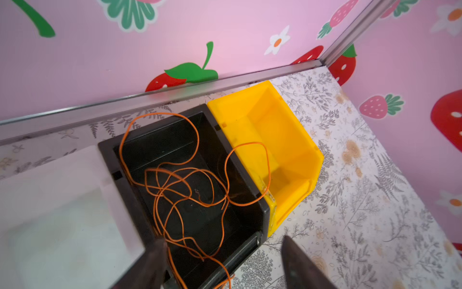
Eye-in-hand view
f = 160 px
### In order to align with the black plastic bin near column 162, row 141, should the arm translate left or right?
Left, I think.

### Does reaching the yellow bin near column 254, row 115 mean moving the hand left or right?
Easy: right.

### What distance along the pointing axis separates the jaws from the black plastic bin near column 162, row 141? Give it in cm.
The black plastic bin near column 162, row 141: 12.0 cm.

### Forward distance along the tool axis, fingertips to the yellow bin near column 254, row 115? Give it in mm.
It's 225 mm.

